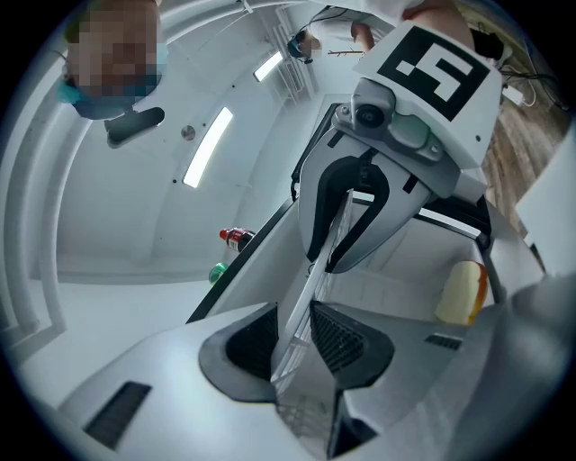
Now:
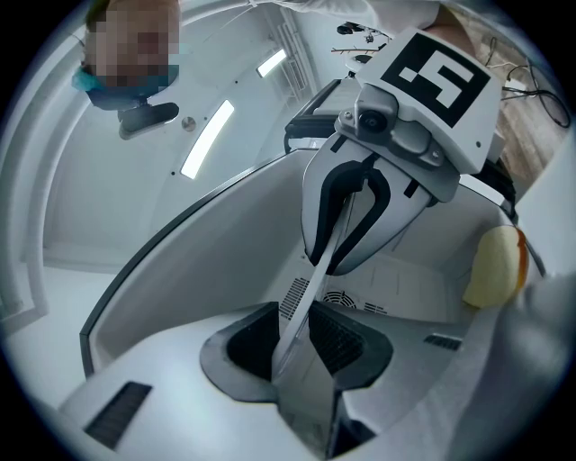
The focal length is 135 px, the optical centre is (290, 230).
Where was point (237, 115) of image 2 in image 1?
[235, 121]
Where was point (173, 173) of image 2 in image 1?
[174, 181]
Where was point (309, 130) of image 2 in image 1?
hidden
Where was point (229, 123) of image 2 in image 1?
[229, 130]
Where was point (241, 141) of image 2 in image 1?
[240, 146]
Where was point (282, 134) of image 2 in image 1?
[280, 137]
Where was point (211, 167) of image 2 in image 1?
[211, 174]
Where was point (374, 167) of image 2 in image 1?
on the gripper
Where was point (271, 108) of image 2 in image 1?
[268, 111]
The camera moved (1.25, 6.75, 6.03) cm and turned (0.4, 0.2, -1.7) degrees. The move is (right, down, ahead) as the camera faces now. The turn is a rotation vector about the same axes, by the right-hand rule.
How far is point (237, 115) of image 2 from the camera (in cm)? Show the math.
Match in image 1: (235, 121)
Lens distortion: too large to triangulate
Depth ≈ 201.0 cm
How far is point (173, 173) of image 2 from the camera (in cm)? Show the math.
Match in image 1: (174, 181)
Lens distortion: too large to triangulate
Depth ≈ 145.9 cm
